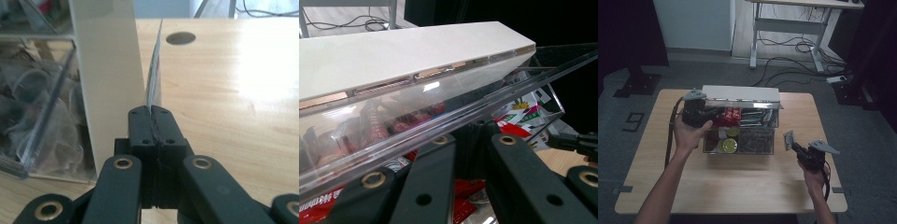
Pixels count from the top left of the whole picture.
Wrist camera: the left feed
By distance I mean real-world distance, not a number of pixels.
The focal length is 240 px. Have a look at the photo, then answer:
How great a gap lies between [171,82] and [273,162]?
0.508 feet

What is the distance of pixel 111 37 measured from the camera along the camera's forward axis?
19.2 centimetres

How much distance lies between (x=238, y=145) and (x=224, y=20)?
291mm

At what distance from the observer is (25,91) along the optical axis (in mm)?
196

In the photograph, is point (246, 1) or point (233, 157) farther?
point (246, 1)

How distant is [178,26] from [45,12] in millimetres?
345

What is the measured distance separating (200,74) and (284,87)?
0.323 ft

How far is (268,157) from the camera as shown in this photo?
0.717 ft

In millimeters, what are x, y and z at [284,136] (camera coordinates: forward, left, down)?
(234, -127, 23)

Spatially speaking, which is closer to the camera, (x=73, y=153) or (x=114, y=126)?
(x=73, y=153)

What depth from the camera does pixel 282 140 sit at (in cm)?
23.0

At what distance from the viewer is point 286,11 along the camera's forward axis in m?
1.920

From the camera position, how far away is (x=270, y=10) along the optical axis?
1.965 metres

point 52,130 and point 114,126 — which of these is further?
point 114,126

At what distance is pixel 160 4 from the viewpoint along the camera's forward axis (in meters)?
1.780

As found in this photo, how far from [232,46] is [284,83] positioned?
0.350ft

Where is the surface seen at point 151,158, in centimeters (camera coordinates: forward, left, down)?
(7.8, -0.1, 1.5)

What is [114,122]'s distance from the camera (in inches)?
8.69

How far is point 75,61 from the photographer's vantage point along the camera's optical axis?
0.157 metres

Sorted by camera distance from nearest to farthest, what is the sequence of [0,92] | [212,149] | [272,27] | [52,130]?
[52,130] < [0,92] < [212,149] < [272,27]

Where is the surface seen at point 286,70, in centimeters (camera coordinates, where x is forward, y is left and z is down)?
(30.9, -17.0, -5.2)

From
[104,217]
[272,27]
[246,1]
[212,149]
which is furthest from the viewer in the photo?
[246,1]

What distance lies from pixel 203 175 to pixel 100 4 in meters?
0.150
